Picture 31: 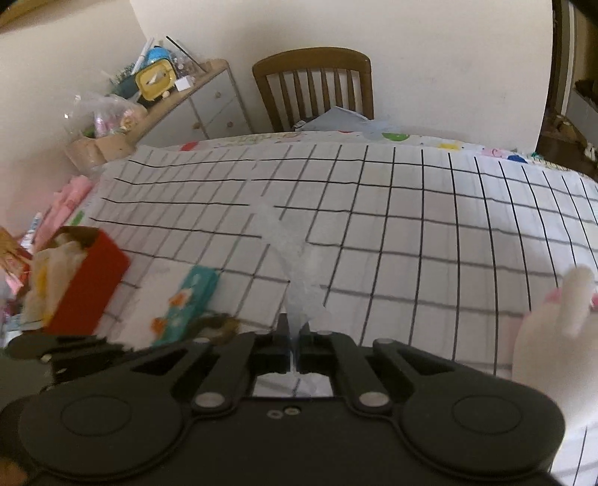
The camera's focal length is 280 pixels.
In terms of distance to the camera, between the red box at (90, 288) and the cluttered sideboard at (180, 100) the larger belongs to the cluttered sideboard.
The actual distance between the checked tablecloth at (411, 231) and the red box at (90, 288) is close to 37 cm.
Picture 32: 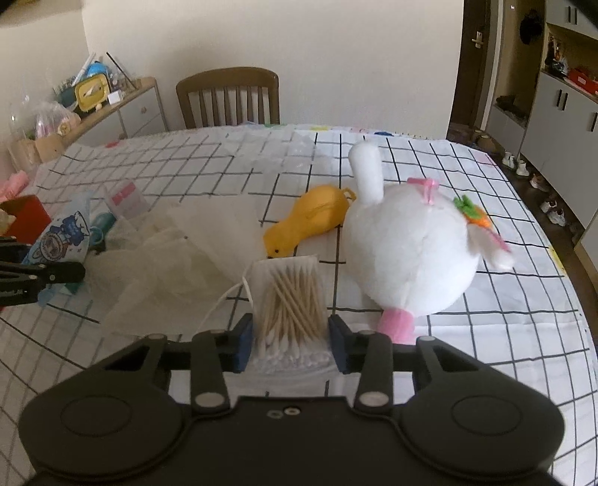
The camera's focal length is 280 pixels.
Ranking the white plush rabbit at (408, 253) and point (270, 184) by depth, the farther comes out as point (270, 184).
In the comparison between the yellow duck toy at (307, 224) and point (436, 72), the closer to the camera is the yellow duck toy at (307, 224).
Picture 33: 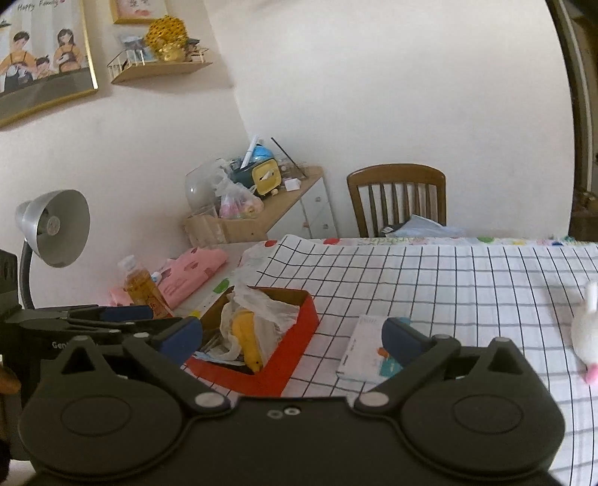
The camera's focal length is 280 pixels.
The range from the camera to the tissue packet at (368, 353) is 36 cm.
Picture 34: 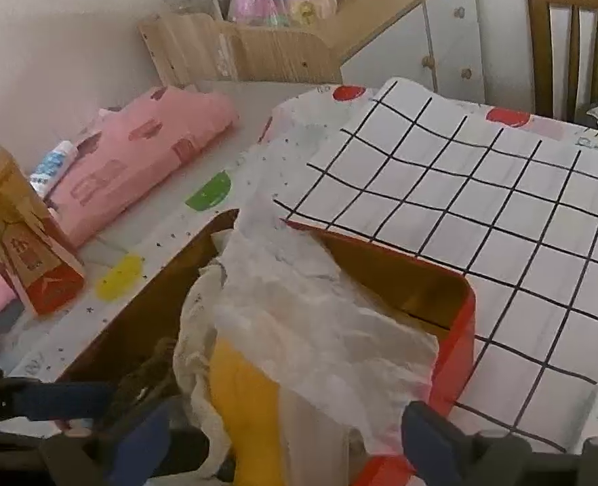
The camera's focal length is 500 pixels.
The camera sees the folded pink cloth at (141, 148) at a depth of 56 cm.
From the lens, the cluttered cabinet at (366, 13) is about 72 cm away.
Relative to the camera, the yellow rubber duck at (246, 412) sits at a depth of 22 cm.
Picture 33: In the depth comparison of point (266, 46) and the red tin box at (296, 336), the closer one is the red tin box at (296, 336).
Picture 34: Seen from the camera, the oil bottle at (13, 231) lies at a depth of 36 cm.
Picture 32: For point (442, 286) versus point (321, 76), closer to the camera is point (442, 286).
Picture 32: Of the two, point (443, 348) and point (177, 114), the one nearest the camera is point (443, 348).
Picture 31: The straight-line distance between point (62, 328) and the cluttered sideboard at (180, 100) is 76 cm.
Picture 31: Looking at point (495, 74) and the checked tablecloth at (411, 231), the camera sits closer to the checked tablecloth at (411, 231).
